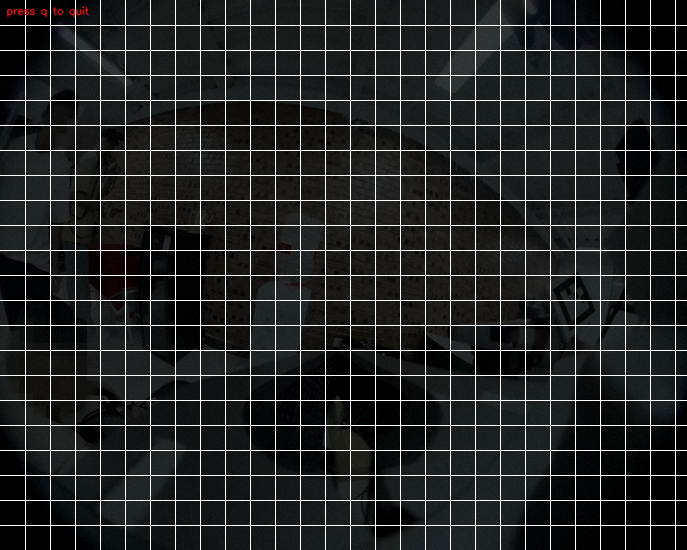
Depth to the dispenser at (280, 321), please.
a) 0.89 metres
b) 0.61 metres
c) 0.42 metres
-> a
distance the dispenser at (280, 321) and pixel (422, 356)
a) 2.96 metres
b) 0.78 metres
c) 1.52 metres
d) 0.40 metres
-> c
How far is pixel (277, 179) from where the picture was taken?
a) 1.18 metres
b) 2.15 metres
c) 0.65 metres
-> a
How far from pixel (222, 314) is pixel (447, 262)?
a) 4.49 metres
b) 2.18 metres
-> b
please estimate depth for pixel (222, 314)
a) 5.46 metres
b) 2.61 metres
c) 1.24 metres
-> c
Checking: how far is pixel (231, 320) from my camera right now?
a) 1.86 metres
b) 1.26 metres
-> b
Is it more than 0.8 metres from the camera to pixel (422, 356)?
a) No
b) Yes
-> b
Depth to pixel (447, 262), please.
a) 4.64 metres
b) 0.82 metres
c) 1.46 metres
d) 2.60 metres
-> c
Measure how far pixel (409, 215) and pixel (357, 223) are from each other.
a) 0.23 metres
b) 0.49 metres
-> b
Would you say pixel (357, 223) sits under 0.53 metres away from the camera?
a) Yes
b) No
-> b
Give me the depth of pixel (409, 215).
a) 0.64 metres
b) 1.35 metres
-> b
